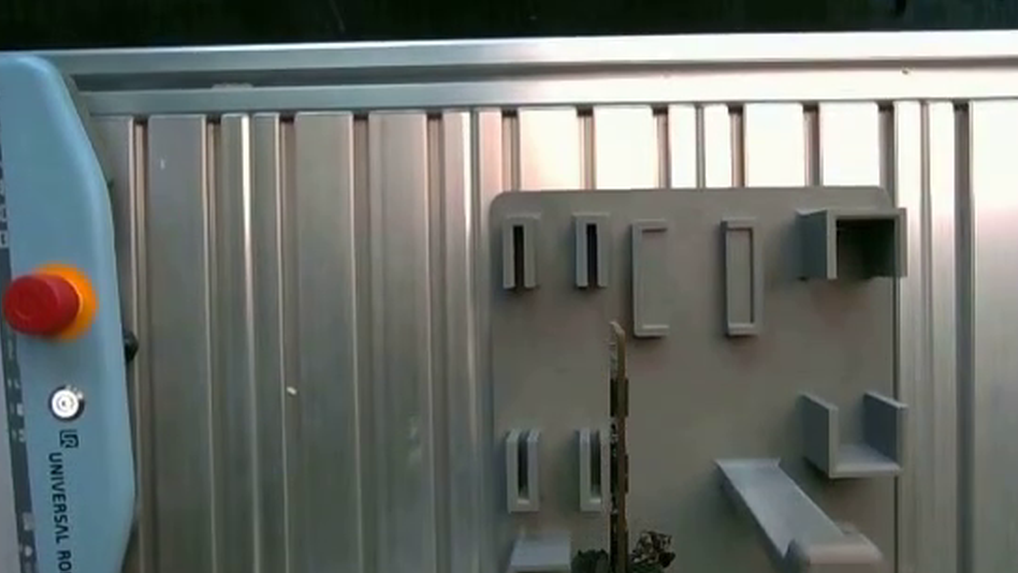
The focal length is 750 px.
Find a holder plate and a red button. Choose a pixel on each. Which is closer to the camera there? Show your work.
Holder plate: pixel (695, 416), depth ≈ 38.3 cm
Red button: pixel (43, 302), depth ≈ 33.7 cm
Depths: 33.7 < 38.3
Closer: red button
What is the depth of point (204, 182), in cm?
38.8
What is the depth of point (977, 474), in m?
0.385
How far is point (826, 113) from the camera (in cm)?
38.7
